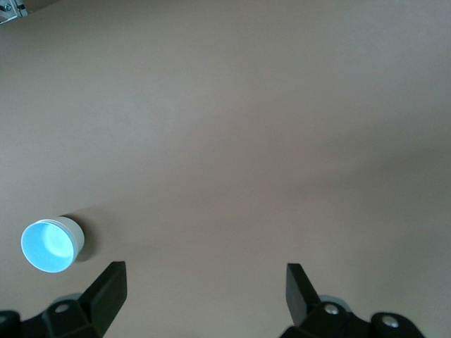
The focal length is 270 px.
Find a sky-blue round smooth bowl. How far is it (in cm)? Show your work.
Position in the image: (49, 246)
Endpoints: (28, 226), (68, 266)
Apparent size = √((68 − 28)² + (266 − 226)²) = 57 px
Physical size ≈ 12.2 cm
Distance = focal length × physical size ÷ apparent size = 270 × 12.2 ÷ 57 = 57.8 cm
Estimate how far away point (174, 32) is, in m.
0.524
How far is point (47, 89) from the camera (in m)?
0.575
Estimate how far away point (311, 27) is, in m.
0.496
